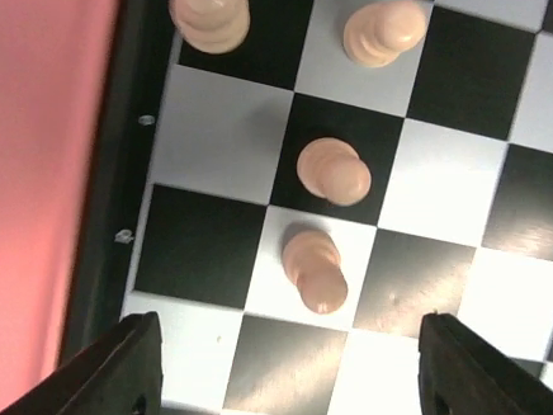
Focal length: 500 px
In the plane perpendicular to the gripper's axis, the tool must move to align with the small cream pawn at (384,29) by 1 in right and 2 in up.
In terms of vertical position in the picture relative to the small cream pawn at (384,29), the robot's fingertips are further down.
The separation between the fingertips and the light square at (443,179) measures 3 in.
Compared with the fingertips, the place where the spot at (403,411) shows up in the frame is lower.
